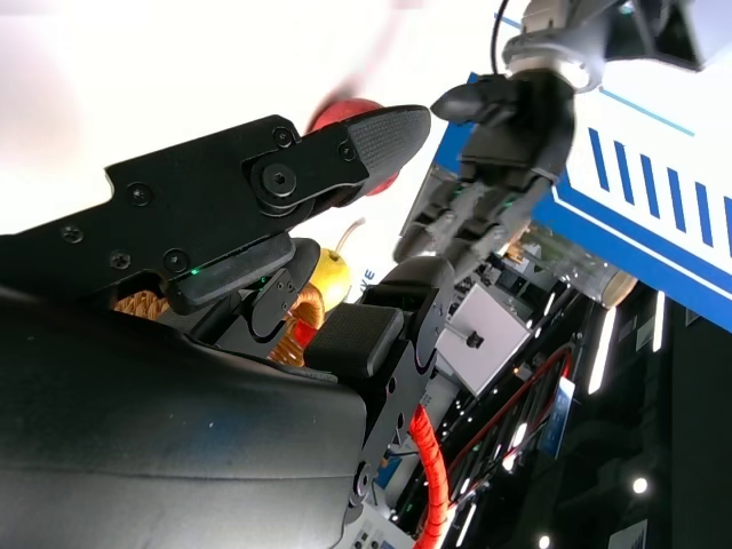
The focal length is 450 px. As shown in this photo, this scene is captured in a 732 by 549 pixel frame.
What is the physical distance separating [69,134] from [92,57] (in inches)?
1.35

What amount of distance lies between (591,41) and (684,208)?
93.6cm

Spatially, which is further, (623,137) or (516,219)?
(623,137)

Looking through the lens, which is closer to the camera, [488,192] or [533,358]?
[488,192]

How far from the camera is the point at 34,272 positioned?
0.06 metres

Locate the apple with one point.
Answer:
(343, 114)

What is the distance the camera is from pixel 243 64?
26.6 centimetres

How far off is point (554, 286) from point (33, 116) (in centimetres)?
551.0

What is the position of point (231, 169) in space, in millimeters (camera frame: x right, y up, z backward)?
(-25, 20, -82)

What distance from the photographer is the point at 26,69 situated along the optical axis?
0.17m

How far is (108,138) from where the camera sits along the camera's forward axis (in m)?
0.21

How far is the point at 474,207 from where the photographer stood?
0.34m

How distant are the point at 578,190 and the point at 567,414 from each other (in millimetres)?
3661

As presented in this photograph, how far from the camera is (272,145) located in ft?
0.28

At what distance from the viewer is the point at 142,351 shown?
0.06 meters

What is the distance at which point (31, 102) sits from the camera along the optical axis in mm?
177

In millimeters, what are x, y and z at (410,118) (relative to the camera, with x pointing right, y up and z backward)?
(10, 38, -109)

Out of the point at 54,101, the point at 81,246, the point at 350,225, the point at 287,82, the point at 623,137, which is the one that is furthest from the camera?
the point at 623,137
